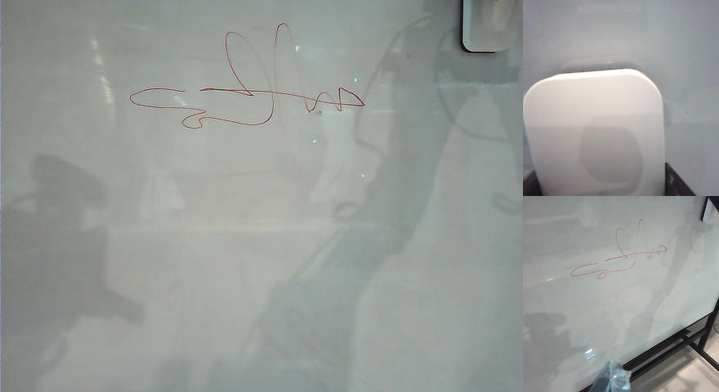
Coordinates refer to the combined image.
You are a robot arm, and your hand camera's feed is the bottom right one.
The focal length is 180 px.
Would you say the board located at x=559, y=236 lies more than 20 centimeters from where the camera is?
Yes.
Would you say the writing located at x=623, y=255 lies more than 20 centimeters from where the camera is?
Yes.
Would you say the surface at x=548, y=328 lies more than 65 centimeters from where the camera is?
No.
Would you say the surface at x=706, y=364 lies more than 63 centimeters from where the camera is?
Yes.
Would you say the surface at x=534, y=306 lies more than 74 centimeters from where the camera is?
No.
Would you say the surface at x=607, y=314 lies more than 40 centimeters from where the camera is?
Yes.
